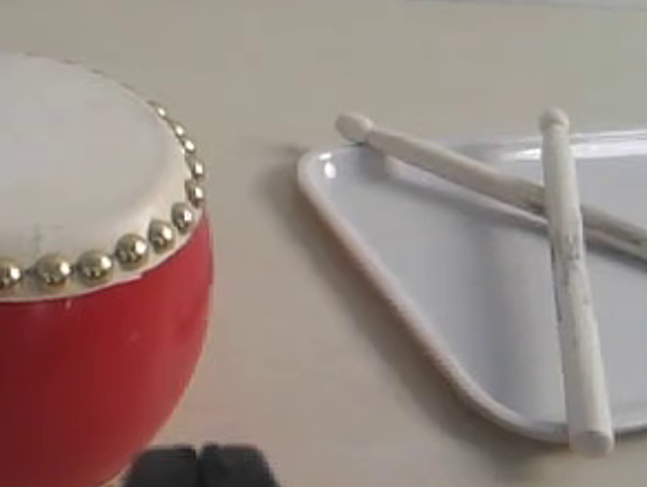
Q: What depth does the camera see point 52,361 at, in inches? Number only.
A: 10.8
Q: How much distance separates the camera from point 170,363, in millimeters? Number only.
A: 308
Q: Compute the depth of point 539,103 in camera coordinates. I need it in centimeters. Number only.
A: 64.2
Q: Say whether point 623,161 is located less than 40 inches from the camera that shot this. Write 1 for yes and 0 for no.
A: 1
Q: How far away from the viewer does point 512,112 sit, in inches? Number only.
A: 24.7
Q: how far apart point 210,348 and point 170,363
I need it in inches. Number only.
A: 3.9
